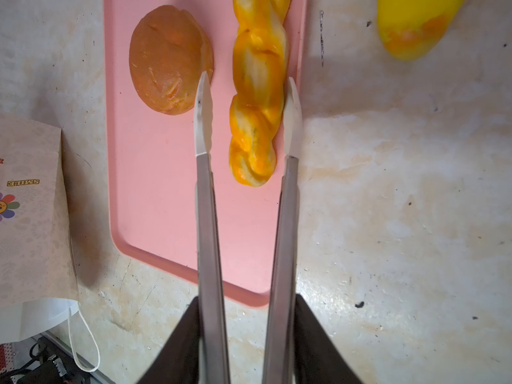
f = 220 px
Sharing only one half of the picture, right or left, which half would mostly leave out the round brown bun?
Right.
From the camera's view, which of the two is not the rightmost: the round brown bun or the yellow loaf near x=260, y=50?
The round brown bun.
Is the horizontal gap from the pink tray near x=152, y=159 to the left edge bigger than half the image width?
No.
